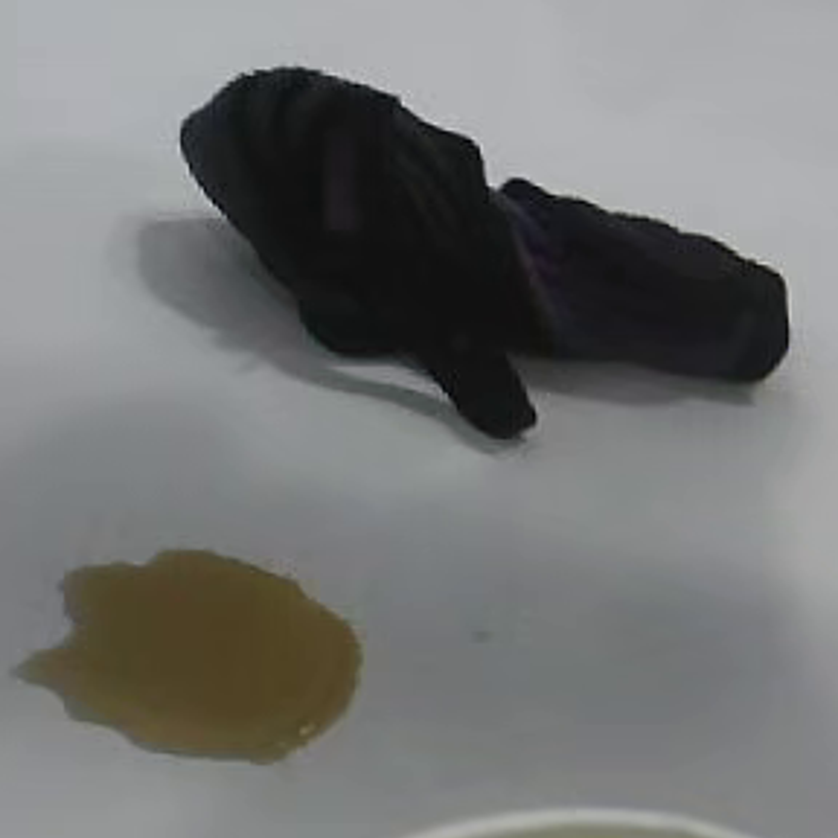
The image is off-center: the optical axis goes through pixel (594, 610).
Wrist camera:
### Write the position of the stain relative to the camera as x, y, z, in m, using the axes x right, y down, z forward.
[-0.057, 0.007, 0.218]

